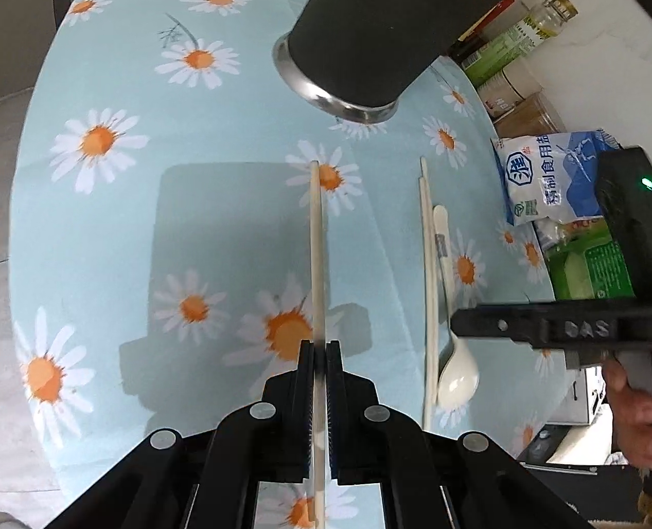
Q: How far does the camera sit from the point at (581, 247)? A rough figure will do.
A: 29 cm.
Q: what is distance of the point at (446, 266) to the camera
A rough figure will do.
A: 23 cm.
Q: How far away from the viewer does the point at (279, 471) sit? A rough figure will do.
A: 6 cm.
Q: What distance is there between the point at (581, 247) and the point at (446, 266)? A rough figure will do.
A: 22 cm.
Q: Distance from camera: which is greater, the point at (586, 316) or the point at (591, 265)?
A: The point at (591, 265).
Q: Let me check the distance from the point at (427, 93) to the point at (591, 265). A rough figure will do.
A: 27 cm.
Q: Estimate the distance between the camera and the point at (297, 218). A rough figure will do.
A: 19 cm.
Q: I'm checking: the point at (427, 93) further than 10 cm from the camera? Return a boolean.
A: True
